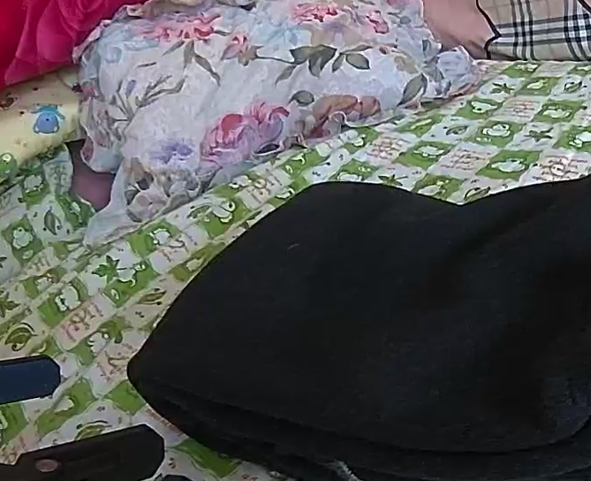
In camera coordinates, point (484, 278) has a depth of 17.8 centimeters.
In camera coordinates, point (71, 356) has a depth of 34.5 centimeters.
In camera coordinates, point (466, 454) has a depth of 14.2 centimeters.
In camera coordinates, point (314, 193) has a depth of 28.6 centimeters.
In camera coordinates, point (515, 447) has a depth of 13.2 centimeters.
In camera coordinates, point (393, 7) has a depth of 67.2 centimeters.
